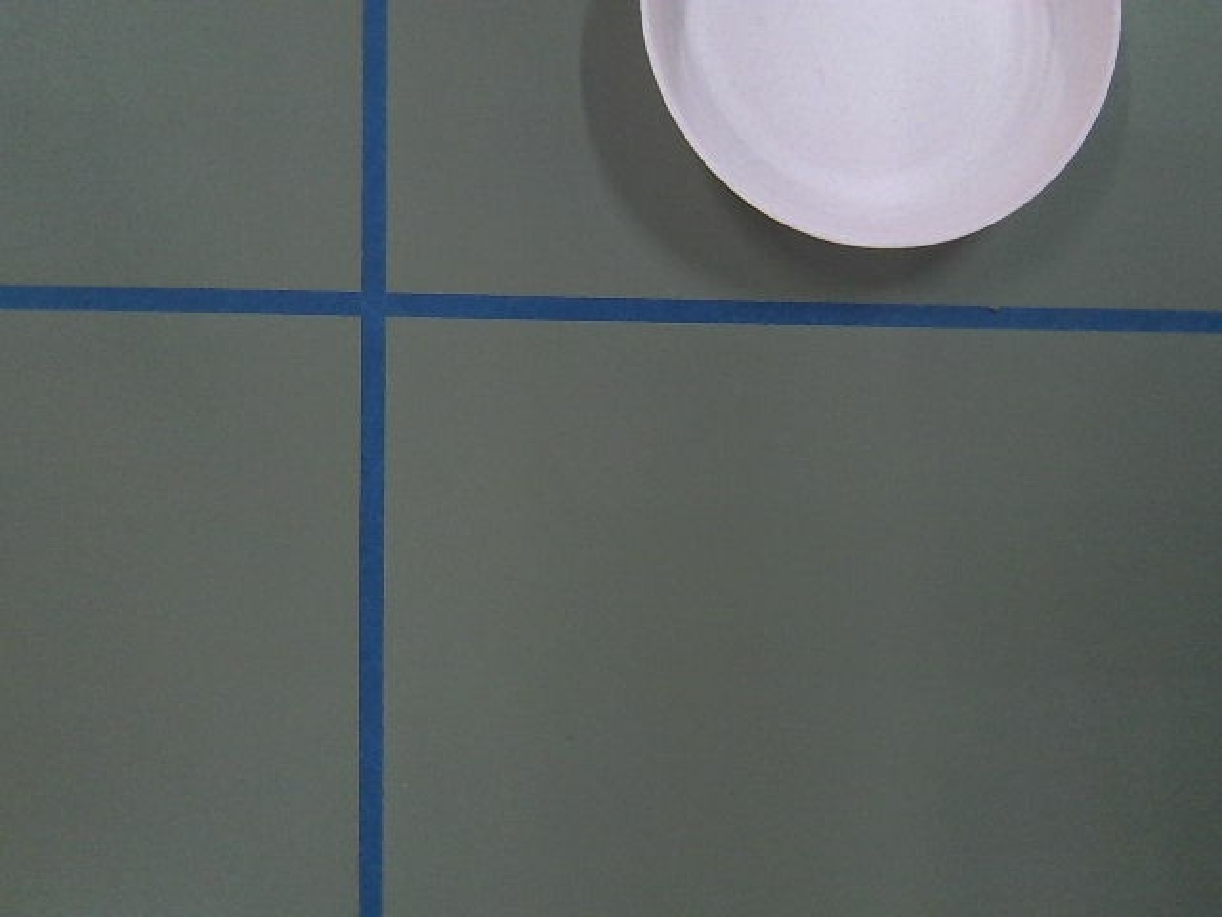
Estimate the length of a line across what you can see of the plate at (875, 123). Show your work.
Physical size ≈ 17.2 cm
Opposite edges: (676, 124), (1093, 124)
Size in pixels = 1093 - 676 = 417 px
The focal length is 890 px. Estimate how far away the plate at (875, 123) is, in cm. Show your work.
Distance = focal length × physical size / size in pixels = 890 × 17.2 / 417 = 36.7 cm
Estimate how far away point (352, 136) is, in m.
0.367
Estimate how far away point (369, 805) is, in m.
0.376
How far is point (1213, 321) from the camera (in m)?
0.397
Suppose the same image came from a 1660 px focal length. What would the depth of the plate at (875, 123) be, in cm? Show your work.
Distance = focal length × physical size / size in pixels = 1660 × 17.2 / 417 = 68.5 cm
